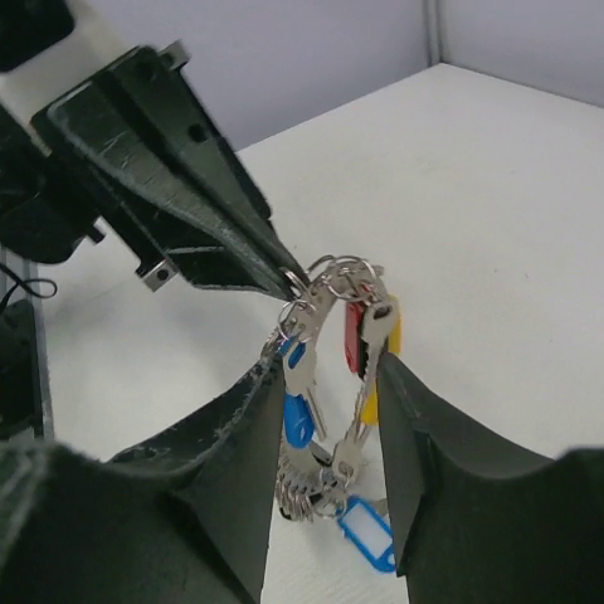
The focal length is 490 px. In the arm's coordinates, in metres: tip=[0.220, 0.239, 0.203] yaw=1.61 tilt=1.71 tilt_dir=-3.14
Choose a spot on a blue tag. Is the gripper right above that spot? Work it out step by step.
Blue tag: pixel (363, 525)
Going straight down, the gripper lands at: (404, 580)
Offset right in the image ≈ -0.022 m
Offset up in the image ≈ 0.033 m
Image right, in the arm's axes = (cos(yaw), sin(yaw)) = (cos(1.61), sin(1.61)) = (-0.039, 0.999)
Image up, in the arm's axes = (-sin(yaw), cos(yaw)) = (-0.999, -0.039)
Move = offset right * image right + offset up * image up = -0.022 * (-0.039, 0.999) + 0.033 * (-0.999, -0.039) = (-0.032, -0.023) m
New position = tip + move = (0.220, 0.239) + (-0.032, -0.023) = (0.188, 0.216) m
Length of the move = sqrt((-0.032)^2 + (-0.023)^2) = 0.039 m
Lined up (within 0.02 m)? 0.039 >= 0.02, so no
